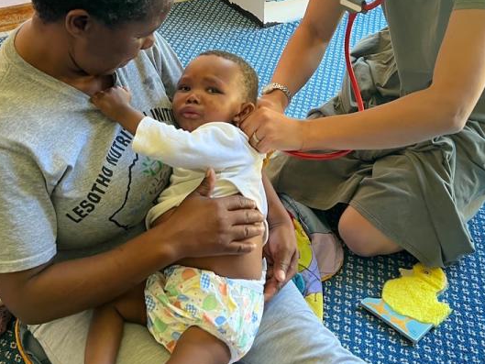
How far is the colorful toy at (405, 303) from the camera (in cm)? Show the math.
Edge pixels: (381, 321), (444, 271)
Actual size: about 18.0 cm
Apparent size = sqrt((444 - 381)^2 + (321 - 271)^2) = 80 px
Focal length: about 680 px
Distance = focal length * actual size / apparent size = 680 * 18.0 / 80 = 153.0 cm
